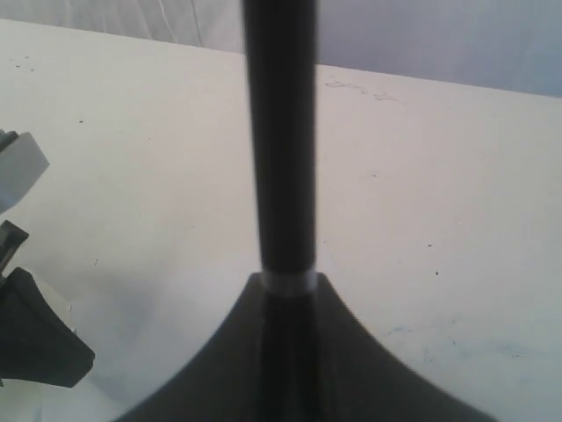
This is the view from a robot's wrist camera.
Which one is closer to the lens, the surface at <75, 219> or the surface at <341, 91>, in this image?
the surface at <75, 219>
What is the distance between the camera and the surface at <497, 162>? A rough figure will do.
38 centimeters
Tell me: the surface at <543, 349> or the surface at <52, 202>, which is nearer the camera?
the surface at <543, 349>
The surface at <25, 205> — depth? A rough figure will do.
38 centimeters
